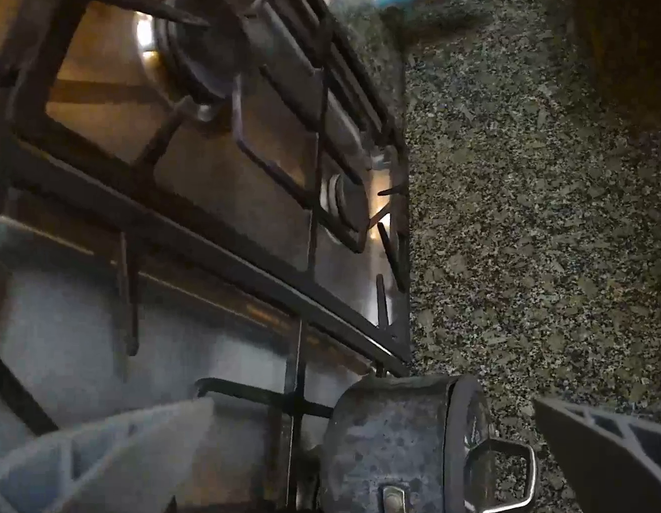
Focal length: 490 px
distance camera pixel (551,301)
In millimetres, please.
566 millimetres

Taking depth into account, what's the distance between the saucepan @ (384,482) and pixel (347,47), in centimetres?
43.5 centimetres

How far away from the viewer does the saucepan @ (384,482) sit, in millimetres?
310 millimetres

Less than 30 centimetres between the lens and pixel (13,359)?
yes

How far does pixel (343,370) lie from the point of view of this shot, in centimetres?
42.4 centimetres

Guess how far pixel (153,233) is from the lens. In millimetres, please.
245 millimetres

